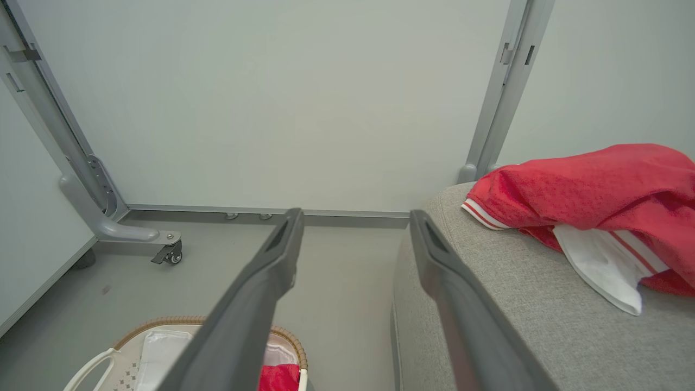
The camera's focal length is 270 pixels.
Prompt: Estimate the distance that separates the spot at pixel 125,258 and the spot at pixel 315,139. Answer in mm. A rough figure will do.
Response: approximately 614 mm

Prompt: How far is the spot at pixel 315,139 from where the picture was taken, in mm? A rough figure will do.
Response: approximately 639 mm

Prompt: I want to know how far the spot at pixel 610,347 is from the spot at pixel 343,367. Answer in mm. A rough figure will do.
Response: approximately 426 mm

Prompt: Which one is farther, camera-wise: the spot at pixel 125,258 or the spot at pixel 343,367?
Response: the spot at pixel 125,258

